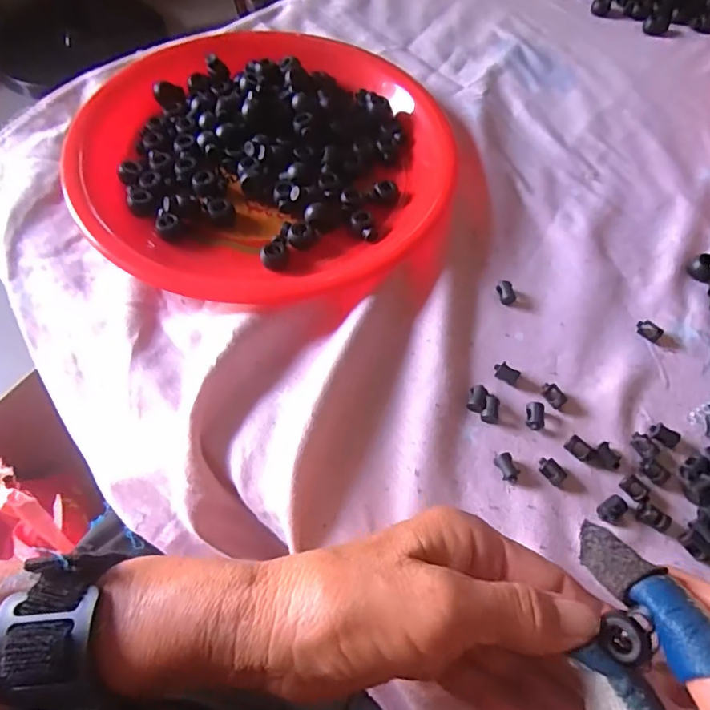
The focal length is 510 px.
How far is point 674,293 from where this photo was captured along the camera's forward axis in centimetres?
33.1

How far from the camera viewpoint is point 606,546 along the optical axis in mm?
197

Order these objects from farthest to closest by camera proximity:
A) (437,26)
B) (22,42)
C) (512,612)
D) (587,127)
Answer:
(22,42)
(437,26)
(587,127)
(512,612)

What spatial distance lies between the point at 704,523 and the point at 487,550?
0.454ft

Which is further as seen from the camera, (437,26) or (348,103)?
(437,26)

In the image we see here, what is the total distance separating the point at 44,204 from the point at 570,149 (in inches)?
15.01

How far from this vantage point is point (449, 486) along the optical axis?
26.6 centimetres

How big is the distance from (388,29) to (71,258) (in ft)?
1.113

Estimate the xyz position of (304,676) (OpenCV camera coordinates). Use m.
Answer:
(-0.017, 0.107, 0.169)

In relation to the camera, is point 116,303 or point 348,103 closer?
point 116,303

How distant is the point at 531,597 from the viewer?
0.583ft

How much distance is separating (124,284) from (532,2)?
1.526 ft

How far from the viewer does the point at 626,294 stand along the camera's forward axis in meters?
0.329

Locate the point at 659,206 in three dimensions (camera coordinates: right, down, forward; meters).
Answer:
(0.220, -0.108, 0.368)

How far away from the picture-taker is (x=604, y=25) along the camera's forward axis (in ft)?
1.570

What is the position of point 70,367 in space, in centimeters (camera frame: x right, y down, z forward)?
(-17.5, 0.8, 31.4)

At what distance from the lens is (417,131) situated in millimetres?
378

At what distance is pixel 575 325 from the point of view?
0.317 metres

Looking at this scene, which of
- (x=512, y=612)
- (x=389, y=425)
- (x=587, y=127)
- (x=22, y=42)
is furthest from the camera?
(x=22, y=42)

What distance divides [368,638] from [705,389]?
0.256 metres

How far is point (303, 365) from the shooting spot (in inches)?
11.55

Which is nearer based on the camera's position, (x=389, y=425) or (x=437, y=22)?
(x=389, y=425)

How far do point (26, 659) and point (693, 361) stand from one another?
358mm
